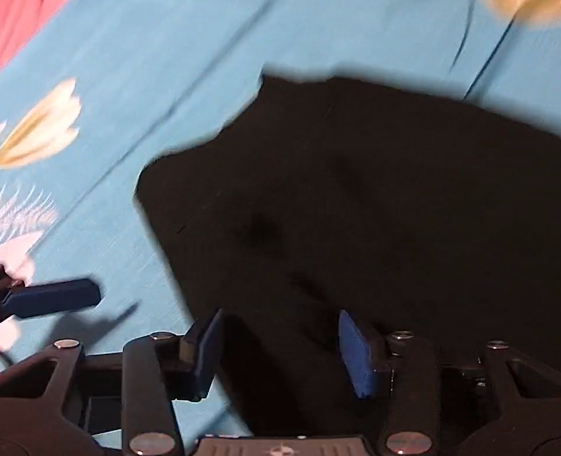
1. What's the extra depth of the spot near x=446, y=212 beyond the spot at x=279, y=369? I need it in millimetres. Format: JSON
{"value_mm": 26}
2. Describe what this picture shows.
A robot gripper with blue-tipped fingers is above a dark piece of fabric lying on a blue patterned surface.
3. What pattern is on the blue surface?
The blue surface has pale flower-like shapes and thin dark lines on it.
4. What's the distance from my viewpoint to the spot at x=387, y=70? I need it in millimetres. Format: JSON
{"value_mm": 269}
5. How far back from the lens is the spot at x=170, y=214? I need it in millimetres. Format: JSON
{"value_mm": 253}
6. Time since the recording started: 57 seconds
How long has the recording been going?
57 seconds
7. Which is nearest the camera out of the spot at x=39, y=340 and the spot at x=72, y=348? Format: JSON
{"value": "spot at x=72, y=348"}
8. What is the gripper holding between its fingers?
Nothing that can be seen
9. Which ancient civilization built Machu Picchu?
Machu Picchu was built by the Inca.
